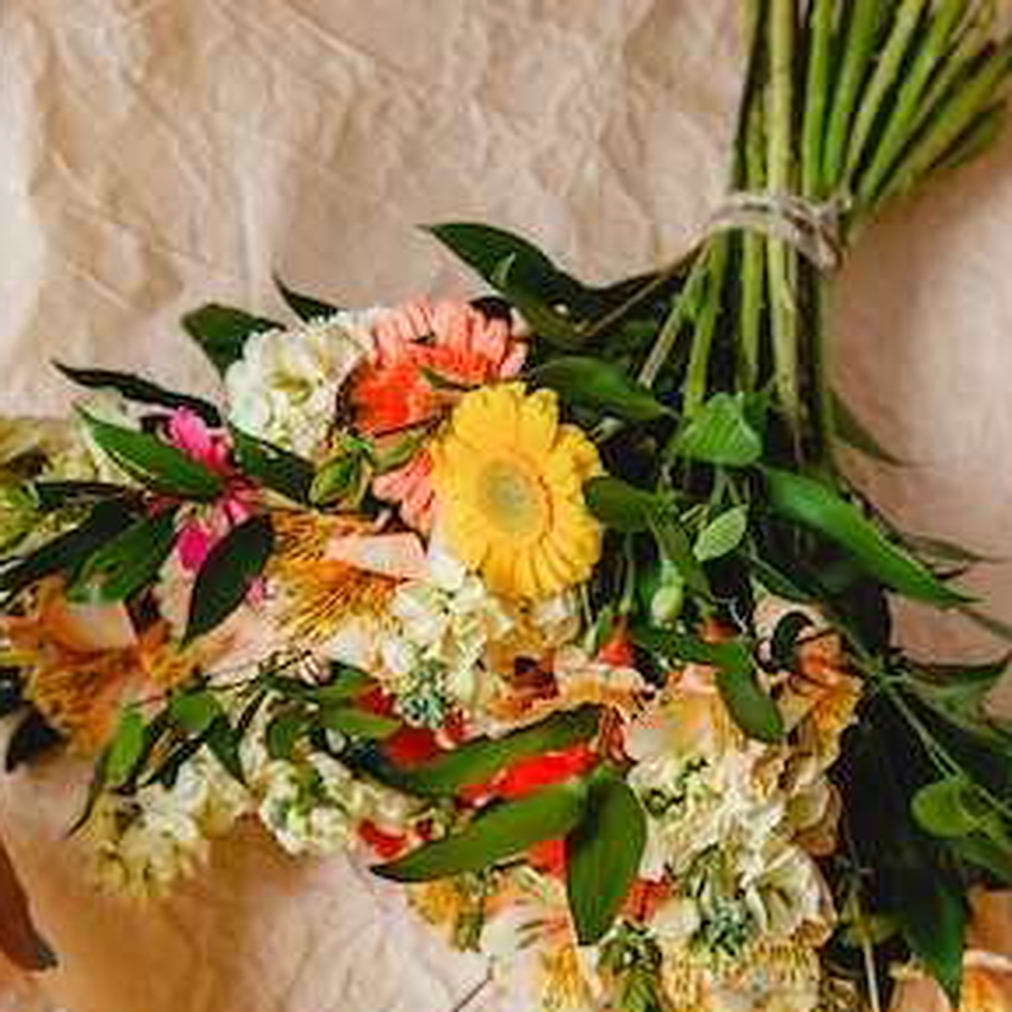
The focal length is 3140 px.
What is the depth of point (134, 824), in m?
1.459
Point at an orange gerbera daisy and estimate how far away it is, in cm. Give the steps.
Location: (418, 386)
Edges: (383, 498), (460, 299)
Span in the image = sqrt((460 - 383)^2 + (498 - 299)^2) = 213 px
Actual span: about 8.9 cm
Distance from the camera = focal length * actual span / span in the image = 3140 * 8.9 / 213 = 131.2 cm
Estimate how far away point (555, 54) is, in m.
1.637
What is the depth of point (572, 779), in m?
1.252
